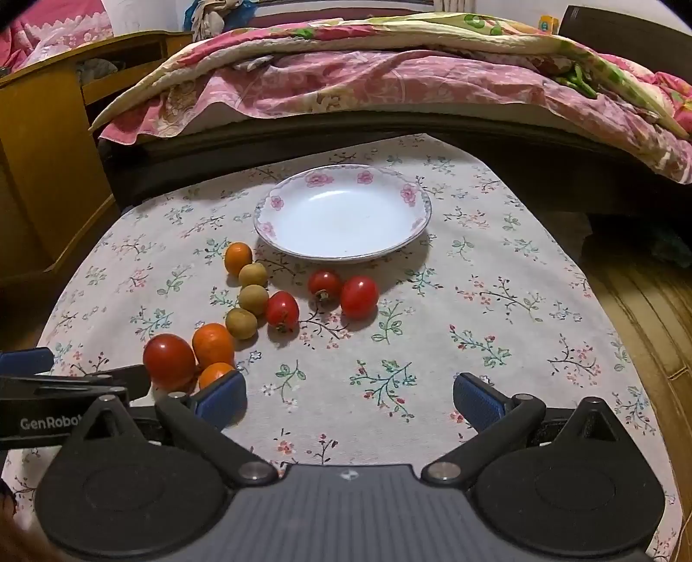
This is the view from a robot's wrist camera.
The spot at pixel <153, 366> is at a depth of 19.9 centimeters.
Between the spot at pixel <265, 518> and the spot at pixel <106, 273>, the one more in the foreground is the spot at pixel <265, 518>.
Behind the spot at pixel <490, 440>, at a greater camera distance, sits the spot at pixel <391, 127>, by 36.3 centimeters.
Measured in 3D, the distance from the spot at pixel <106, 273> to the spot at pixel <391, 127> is 44.0 centimeters.
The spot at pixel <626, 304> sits 60.9 centimeters from the camera.
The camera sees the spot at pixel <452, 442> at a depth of 19.0 centimeters.
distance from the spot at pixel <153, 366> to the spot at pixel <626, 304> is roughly 94.5 centimeters
